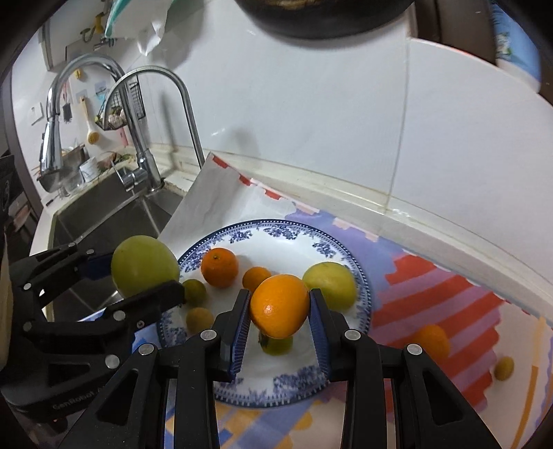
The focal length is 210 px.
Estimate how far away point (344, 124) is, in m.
0.207
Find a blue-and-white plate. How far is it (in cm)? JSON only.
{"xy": [277, 245], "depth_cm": 25.6}
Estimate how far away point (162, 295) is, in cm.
10.9
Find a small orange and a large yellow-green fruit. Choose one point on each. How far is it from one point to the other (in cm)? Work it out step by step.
Small orange: pixel (219, 262), depth ≈ 20.6 cm
Large yellow-green fruit: pixel (142, 262), depth ≈ 11.1 cm
Gap in the image plane ≈ 2.6 cm
Depth gap = 20.6 - 11.1 = 9.5 cm
Straight-line distance = √(gap in the image plane² + depth gap²) = √(2.6² + 9.5²) = 9.8 cm
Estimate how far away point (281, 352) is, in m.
0.154
